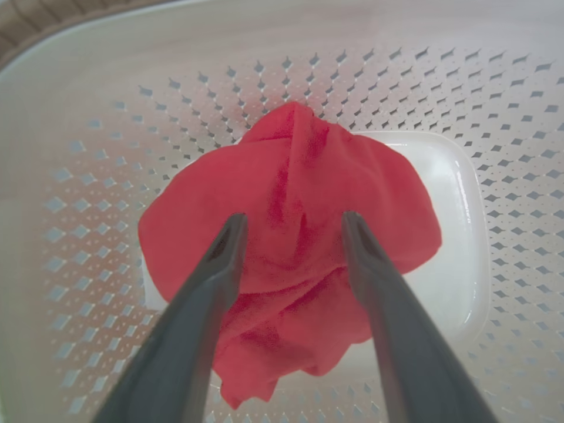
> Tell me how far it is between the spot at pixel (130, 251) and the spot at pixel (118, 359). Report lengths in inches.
About 2.3 in.
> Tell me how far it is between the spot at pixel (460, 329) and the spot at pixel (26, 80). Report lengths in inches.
About 12.1 in.
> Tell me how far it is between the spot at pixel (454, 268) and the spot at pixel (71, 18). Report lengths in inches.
About 11.1 in.
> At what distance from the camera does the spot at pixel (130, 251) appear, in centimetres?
That's 17.7 cm.
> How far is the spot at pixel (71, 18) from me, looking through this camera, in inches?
Around 3.5 in.
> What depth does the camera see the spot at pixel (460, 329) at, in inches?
It's roughly 9.3 in from the lens.
